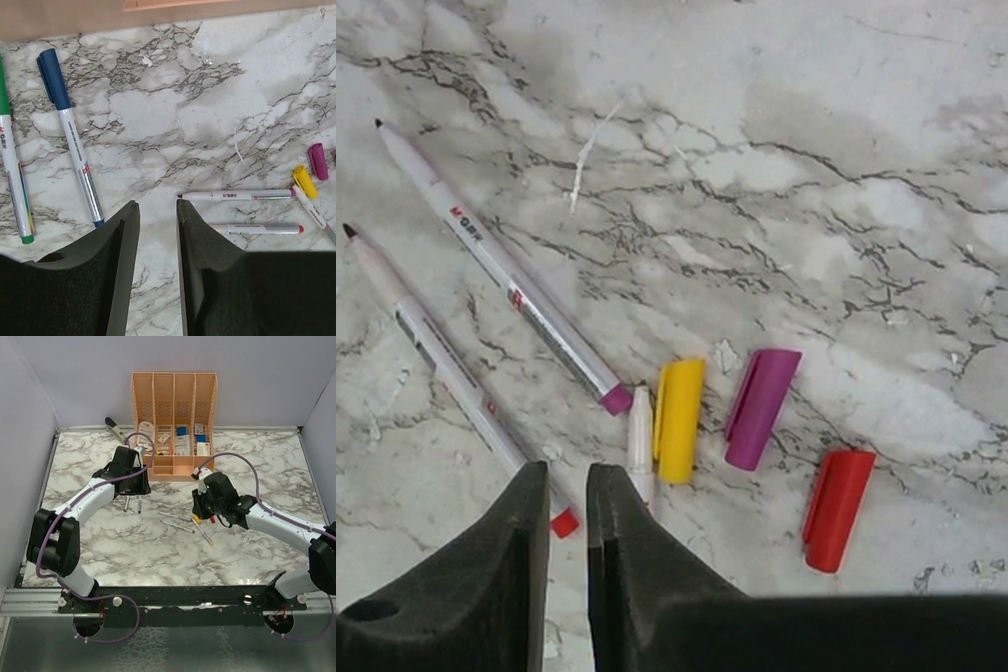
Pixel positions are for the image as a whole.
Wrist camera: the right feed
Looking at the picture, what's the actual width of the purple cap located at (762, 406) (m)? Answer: About 0.015 m across.
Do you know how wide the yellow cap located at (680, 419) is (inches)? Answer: I'd put it at 0.6 in.
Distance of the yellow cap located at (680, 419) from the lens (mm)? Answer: That's 225 mm.
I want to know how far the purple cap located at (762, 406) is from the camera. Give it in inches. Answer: Around 8.7 in.
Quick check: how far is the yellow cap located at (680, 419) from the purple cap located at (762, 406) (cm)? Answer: They're about 2.7 cm apart.
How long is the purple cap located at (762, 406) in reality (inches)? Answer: I'd guess 1.6 in.
